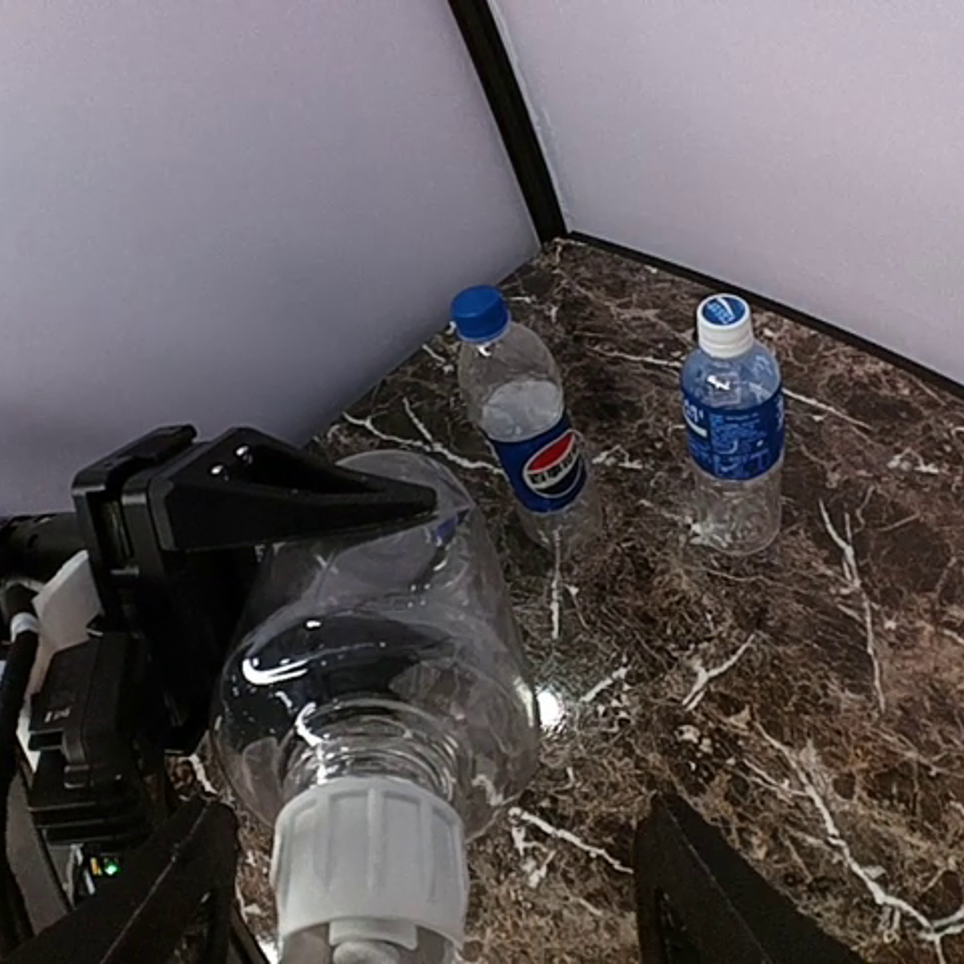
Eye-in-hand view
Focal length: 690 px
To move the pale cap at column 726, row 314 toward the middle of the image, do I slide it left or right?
left

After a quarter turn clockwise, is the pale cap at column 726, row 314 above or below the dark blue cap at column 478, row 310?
below

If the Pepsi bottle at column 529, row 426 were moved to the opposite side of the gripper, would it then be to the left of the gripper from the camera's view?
yes

